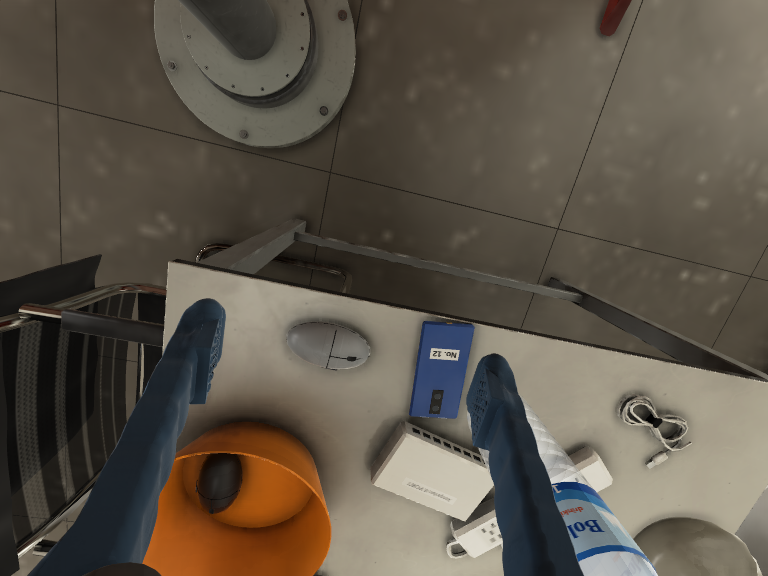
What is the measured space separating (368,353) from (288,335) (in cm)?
10.7

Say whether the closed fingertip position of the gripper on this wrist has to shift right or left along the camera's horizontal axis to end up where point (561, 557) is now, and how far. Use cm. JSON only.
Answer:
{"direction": "right", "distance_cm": 5.7}

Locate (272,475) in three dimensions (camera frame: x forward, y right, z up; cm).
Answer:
(51.5, -16.9, -28.4)

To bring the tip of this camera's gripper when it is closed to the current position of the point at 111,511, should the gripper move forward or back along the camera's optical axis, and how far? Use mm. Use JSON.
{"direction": "back", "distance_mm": 107}

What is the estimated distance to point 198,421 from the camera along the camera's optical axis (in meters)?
0.484

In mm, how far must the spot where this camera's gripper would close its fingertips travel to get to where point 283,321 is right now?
300

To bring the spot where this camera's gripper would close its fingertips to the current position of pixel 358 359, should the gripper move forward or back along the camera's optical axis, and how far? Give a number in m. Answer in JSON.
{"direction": "forward", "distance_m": 0.268}

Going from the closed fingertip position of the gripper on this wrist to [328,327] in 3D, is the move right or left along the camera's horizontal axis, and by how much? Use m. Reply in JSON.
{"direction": "left", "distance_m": 0.056}

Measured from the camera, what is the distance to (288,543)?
0.513 meters

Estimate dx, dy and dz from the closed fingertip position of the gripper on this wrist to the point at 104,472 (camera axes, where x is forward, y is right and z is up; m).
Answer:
(-0.100, -0.045, -0.006)

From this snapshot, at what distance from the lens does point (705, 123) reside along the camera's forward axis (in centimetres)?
111.4

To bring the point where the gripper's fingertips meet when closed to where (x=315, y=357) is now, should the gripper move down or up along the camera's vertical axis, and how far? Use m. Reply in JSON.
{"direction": "down", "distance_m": 0.054}

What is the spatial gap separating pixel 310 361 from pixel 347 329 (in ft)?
0.203

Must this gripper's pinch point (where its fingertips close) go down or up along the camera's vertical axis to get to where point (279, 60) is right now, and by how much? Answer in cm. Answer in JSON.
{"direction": "up", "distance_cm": 61.7}

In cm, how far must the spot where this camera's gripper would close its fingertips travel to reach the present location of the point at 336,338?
26.3

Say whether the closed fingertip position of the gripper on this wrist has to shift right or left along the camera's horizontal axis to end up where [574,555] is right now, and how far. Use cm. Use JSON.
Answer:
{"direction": "right", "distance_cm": 6.1}

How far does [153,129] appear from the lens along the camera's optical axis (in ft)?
3.351

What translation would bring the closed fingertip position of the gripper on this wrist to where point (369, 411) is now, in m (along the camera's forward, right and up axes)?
(0.324, -0.006, -0.146)

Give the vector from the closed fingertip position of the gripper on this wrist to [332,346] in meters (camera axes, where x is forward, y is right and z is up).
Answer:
(0.253, -0.049, -0.039)

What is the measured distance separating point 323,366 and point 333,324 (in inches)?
2.18
